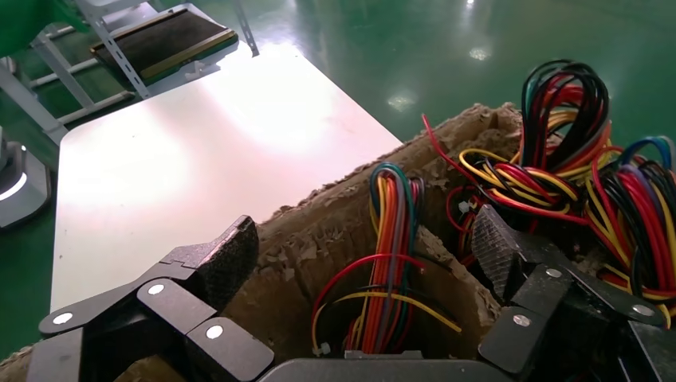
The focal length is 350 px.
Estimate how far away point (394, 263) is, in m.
0.16
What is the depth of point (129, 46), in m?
1.60
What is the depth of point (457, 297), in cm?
16.3
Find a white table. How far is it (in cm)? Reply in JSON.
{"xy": [199, 158], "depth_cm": 66.2}
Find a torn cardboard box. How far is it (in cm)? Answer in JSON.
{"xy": [320, 230], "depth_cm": 17.8}
